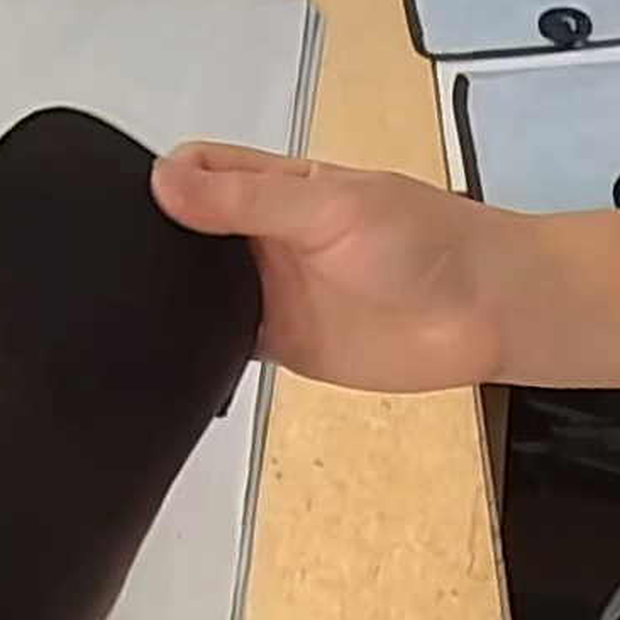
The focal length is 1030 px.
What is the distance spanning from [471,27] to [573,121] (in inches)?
4.23

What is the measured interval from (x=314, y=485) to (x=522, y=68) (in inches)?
12.85

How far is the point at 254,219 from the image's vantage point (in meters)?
0.291

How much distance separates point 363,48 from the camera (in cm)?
71.9

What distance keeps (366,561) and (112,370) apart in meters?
0.291

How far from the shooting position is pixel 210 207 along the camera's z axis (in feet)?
0.946

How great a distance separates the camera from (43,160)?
0.279 meters

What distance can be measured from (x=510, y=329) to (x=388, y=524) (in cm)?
27.0

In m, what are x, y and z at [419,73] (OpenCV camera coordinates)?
(0.074, -0.161, 0.690)

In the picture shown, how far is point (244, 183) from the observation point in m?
0.292

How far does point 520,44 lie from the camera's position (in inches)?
27.98

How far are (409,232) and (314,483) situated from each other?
30.3 centimetres

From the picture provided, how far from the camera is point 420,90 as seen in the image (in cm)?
68.2

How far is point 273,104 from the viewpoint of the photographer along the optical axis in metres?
0.725

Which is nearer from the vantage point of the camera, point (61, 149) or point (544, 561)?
point (61, 149)

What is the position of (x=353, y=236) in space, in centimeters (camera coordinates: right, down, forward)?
(1.2, -2.1, 28.9)

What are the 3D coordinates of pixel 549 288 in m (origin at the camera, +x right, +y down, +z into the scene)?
(0.071, -0.006, 0.303)

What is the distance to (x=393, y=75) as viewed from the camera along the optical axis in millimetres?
699

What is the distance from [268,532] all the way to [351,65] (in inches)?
13.18
